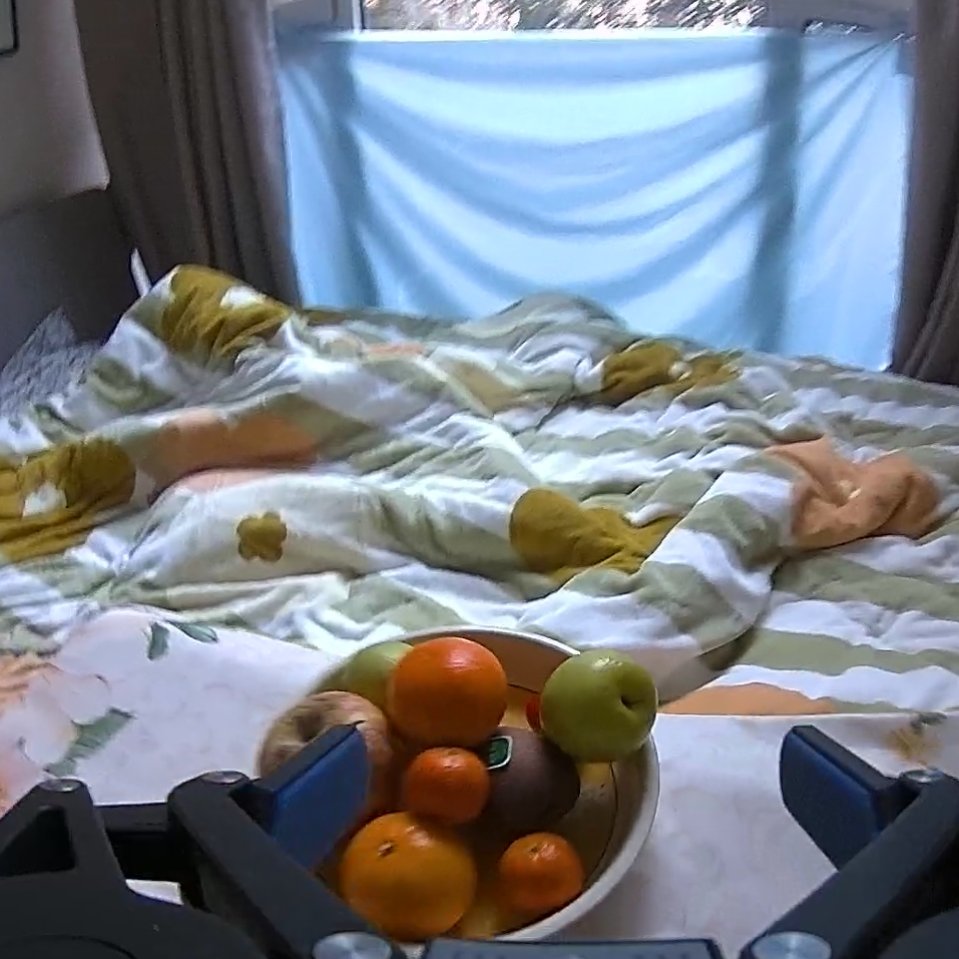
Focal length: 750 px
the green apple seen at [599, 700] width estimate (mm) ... 53
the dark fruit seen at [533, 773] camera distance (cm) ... 32.4
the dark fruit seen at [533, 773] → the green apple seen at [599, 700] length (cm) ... 4.4
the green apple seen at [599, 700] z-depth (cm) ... 32.9
